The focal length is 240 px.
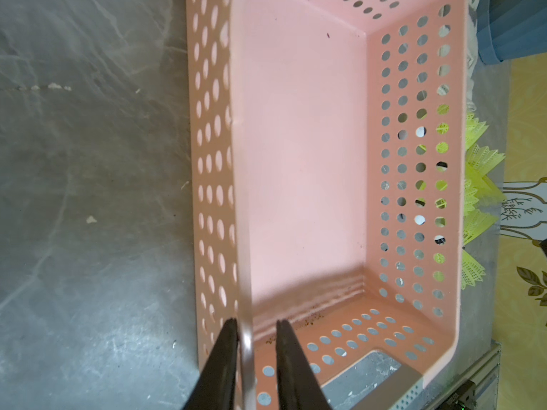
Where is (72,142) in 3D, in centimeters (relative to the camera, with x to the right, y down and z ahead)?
(-10.4, -3.0, 11.4)

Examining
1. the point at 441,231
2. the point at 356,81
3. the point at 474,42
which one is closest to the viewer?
the point at 441,231

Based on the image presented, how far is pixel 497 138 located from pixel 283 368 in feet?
2.323

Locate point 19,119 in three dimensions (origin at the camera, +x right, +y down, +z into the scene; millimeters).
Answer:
(-120, -38, 102)

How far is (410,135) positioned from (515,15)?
0.392m

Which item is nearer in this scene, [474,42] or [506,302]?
[474,42]

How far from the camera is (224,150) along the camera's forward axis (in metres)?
0.100

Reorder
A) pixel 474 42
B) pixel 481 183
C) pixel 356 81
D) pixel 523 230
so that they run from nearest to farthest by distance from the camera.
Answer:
pixel 356 81 → pixel 481 183 → pixel 474 42 → pixel 523 230

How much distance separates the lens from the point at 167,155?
14.3 centimetres

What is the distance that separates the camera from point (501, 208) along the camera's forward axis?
25.68 inches

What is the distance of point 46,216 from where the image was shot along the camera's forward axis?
0.361 ft

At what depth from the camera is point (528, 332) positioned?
612mm

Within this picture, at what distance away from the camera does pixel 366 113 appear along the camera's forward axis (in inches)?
10.36

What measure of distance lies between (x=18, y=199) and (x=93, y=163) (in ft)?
0.115

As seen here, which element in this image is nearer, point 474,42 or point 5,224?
point 5,224

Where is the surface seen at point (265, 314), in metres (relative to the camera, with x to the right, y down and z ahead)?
(-0.008, 0.082, 0.196)

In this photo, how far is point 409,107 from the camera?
23.4 centimetres

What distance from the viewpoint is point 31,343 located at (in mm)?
110

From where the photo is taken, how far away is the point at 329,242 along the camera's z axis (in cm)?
23.9

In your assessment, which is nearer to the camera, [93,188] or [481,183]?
[93,188]

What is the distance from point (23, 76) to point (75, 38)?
0.100 feet

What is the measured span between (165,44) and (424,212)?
0.243 metres
